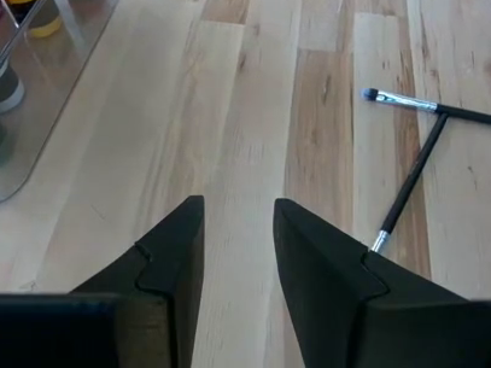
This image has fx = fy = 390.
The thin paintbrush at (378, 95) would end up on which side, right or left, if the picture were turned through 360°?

Right

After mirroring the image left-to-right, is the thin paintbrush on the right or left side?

Left

